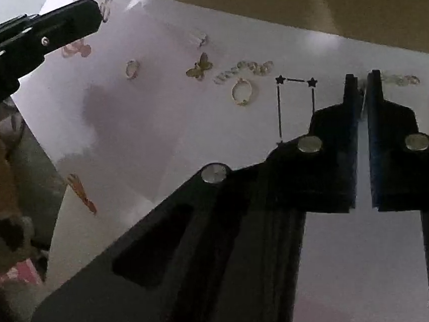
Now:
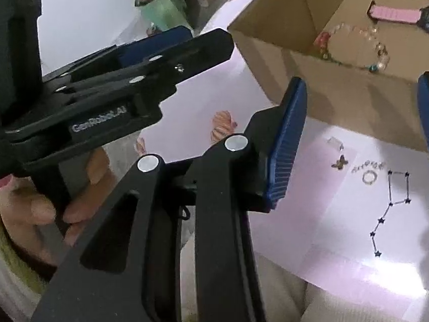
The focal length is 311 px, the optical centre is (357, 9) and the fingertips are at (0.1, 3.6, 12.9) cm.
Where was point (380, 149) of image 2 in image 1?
[268, 40]
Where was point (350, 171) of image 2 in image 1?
[214, 81]
